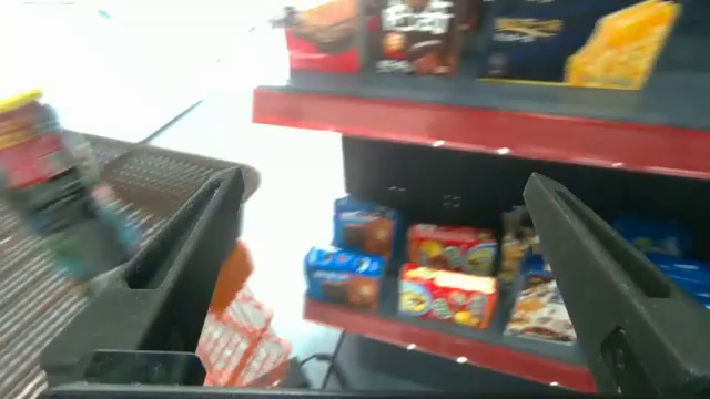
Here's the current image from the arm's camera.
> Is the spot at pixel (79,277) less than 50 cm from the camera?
yes
